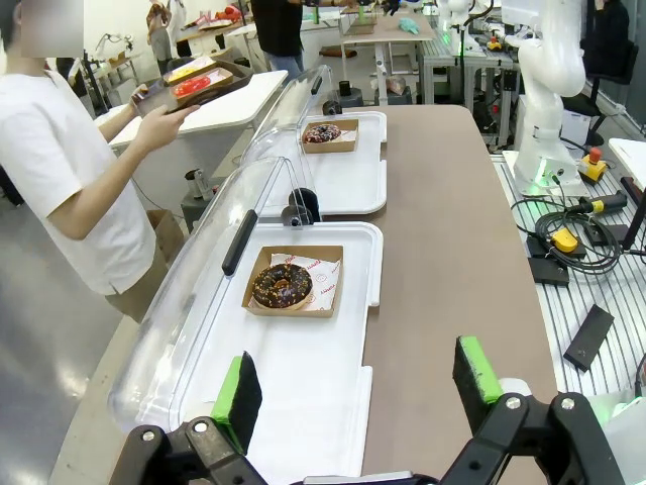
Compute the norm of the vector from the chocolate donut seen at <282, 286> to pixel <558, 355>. 52.1 centimetres.
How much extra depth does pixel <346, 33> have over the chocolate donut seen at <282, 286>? 153.1 centimetres.
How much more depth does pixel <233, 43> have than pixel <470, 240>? 281.3 centimetres.
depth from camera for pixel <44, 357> 162.8 centimetres.
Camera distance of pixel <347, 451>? 36.9 centimetres.
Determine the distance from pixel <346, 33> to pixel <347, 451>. 235.9 centimetres.
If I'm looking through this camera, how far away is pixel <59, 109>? 54.1 centimetres.
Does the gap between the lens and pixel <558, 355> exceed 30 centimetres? Yes.
